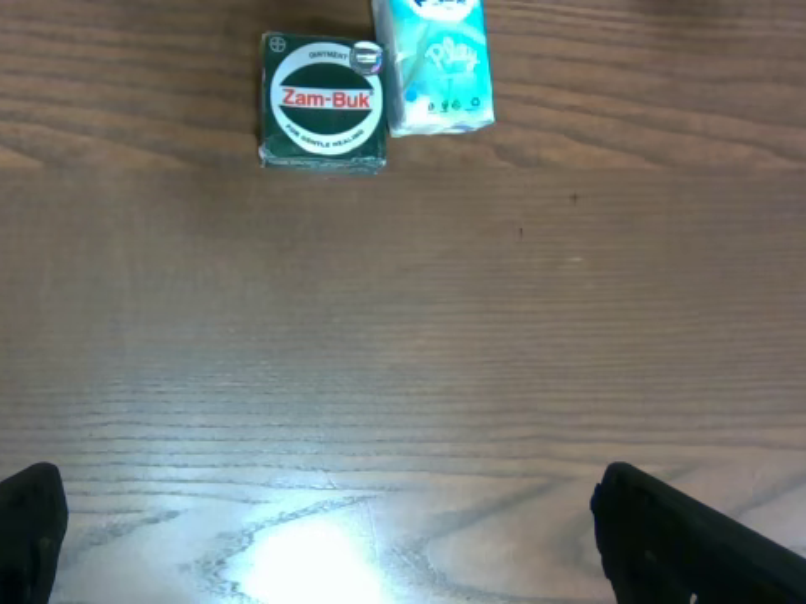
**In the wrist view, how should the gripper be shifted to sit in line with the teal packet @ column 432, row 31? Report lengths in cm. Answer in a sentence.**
The offset is 5.2 centimeters to the right and 7.5 centimeters up.

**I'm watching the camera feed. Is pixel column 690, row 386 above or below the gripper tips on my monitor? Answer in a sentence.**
In the photo, pixel column 690, row 386 is above the gripper tips.

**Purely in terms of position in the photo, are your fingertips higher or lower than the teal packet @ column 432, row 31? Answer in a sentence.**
In the photo, the fingertips appear lower than the teal packet @ column 432, row 31.

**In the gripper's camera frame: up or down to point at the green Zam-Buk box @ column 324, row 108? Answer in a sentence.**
Move up in the image.

